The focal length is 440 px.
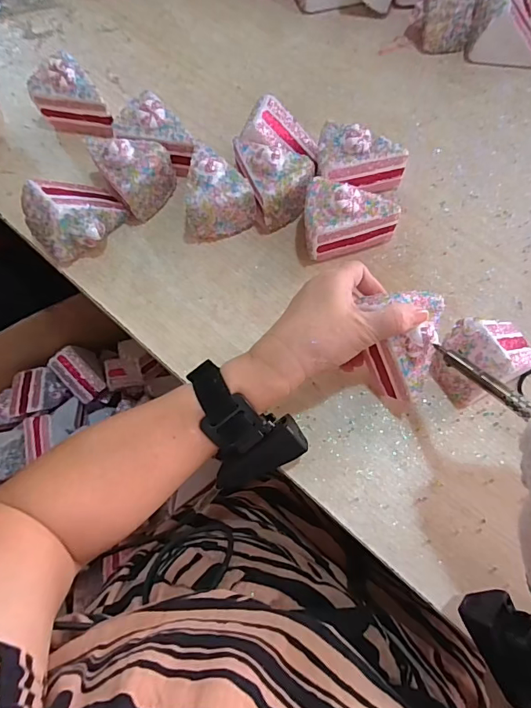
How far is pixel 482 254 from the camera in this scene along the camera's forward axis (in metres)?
0.44

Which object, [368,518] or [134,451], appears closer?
[134,451]

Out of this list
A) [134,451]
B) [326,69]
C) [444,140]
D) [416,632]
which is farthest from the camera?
[326,69]

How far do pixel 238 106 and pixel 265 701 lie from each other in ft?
1.85

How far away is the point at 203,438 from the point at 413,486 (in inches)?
7.19

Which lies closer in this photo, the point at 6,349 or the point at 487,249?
the point at 487,249

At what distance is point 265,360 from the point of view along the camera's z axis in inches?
12.25

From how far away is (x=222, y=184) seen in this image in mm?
426

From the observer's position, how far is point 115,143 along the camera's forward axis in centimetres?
43.5

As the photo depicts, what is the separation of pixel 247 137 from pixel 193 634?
0.43 meters

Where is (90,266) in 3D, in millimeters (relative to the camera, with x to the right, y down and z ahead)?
(-174, -88, 467)

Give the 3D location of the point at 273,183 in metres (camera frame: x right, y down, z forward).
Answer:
(0.009, -0.160, 0.423)

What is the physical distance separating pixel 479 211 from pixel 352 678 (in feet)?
1.42

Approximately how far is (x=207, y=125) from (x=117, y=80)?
138 mm

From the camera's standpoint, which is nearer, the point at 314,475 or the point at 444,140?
the point at 314,475

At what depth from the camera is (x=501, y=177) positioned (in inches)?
18.51

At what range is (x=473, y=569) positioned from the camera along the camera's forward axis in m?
0.33

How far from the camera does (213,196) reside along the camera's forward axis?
423mm

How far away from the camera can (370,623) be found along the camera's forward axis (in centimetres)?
37.7

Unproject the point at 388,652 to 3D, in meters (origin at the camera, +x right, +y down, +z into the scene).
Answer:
(0.107, 0.257, 0.370)

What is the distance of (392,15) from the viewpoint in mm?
579

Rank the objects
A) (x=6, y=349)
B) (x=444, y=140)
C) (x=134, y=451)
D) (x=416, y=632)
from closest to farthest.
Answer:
(x=134, y=451) < (x=416, y=632) < (x=444, y=140) < (x=6, y=349)

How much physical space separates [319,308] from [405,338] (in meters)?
0.07
